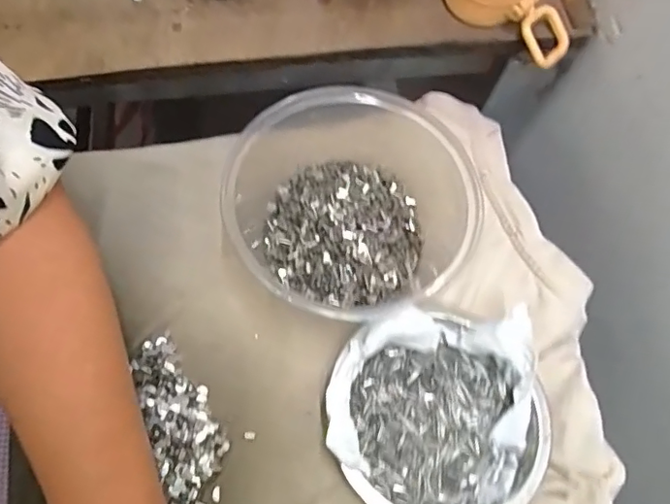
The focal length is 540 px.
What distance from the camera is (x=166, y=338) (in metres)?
0.334

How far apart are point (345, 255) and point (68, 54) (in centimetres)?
25.0

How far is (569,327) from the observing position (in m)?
0.360

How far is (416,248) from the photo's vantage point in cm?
35.7

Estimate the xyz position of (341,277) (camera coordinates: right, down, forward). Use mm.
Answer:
(3, 16, 345)

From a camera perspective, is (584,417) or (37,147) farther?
(584,417)

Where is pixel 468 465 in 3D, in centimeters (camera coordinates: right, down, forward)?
(7.6, 12.2, 32.2)

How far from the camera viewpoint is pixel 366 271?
1.118 ft

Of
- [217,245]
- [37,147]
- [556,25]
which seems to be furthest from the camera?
[556,25]

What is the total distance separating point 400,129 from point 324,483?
0.263 meters

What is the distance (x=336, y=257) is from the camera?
346 millimetres

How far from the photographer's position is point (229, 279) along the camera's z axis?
352 mm

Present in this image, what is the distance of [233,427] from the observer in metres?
0.318

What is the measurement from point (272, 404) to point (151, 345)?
0.084m

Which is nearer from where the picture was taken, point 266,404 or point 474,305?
point 266,404

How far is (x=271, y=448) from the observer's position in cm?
31.7

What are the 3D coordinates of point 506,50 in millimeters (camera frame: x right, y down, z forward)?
(130, -154, 426)

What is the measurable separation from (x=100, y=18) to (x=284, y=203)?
0.199 metres

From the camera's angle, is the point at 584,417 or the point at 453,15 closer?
the point at 584,417

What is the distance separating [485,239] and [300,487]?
0.206 meters

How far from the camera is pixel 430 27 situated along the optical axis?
41.0 centimetres

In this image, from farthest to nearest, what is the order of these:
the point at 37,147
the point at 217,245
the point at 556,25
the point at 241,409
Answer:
the point at 556,25
the point at 217,245
the point at 241,409
the point at 37,147

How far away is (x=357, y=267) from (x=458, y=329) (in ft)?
0.237
